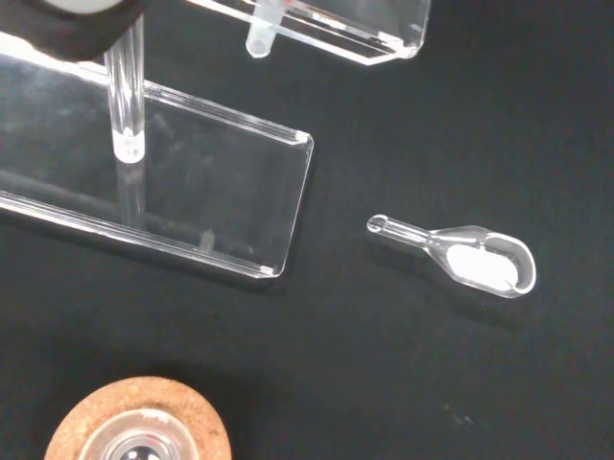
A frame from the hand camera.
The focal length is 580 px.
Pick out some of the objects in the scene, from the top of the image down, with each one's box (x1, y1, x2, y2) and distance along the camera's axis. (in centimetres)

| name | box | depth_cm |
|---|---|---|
| clear plastic stand | [188, 0, 431, 65] | 16.7 |
| glass tube | [105, 16, 145, 164] | 24.7 |
| clear plastic stand | [0, 19, 313, 279] | 32.5 |
| glass weighing scoop | [366, 215, 536, 298] | 35.3 |
| white powder | [446, 244, 518, 291] | 35.3 |

